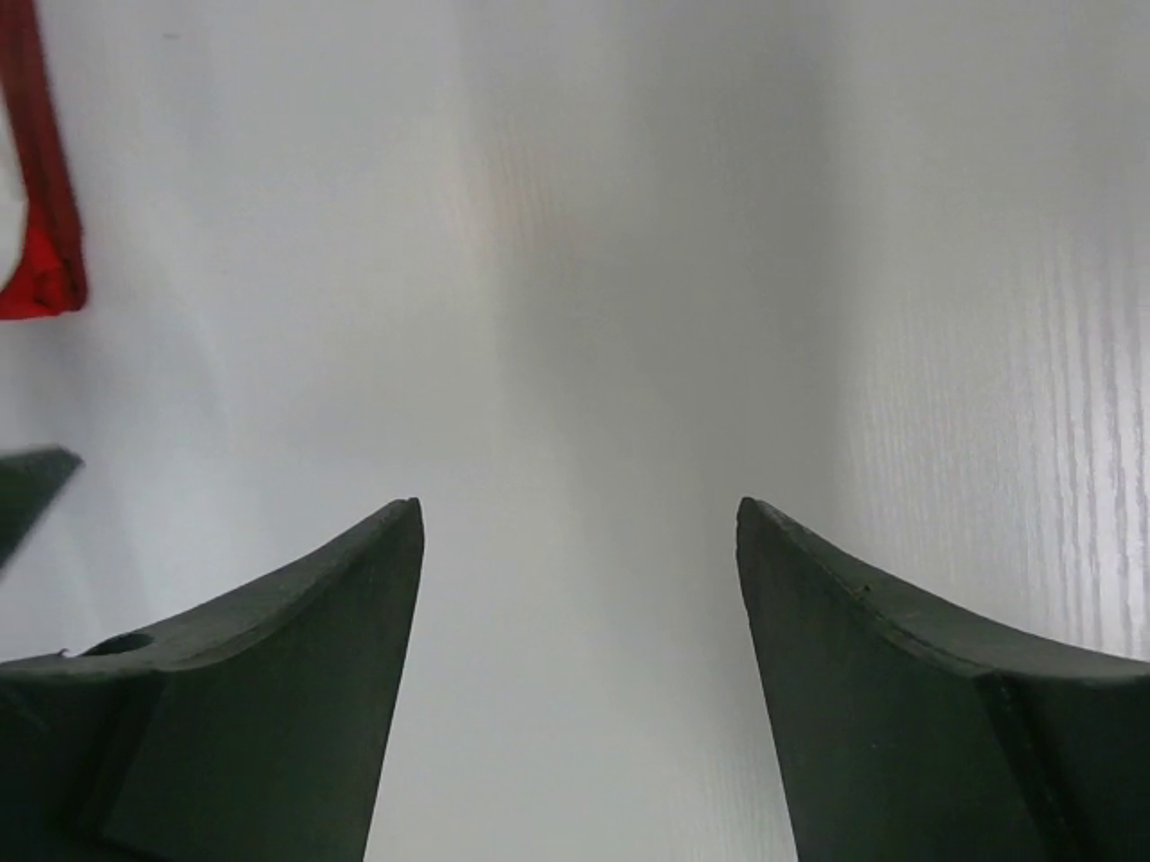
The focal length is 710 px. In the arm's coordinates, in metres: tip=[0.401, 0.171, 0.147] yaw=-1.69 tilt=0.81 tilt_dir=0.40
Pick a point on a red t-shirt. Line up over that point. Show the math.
Red t-shirt: pixel (36, 198)
Where the gripper would land: (745, 412)
Error right in the picture ≈ -0.392 m
Error up in the picture ≈ 0.093 m
Picture right, in the arm's axes = (cos(yaw), sin(yaw)) = (cos(-1.69), sin(-1.69)) = (-0.119, -0.993)
Picture up, in the arm's axes = (-sin(yaw), cos(yaw)) = (0.993, -0.119)
Move = error right * picture right + error up * picture up = -0.392 * (-0.119, -0.993) + 0.093 * (0.993, -0.119) = (0.139, 0.378) m
Target = tip + move = (0.401, 0.171) + (0.139, 0.378) = (0.540, 0.549) m
Distance to move = sqrt(0.139^2 + 0.378^2) = 0.403 m
Lined up before moving (within 0.02 m)? 0.403 >= 0.02, so no
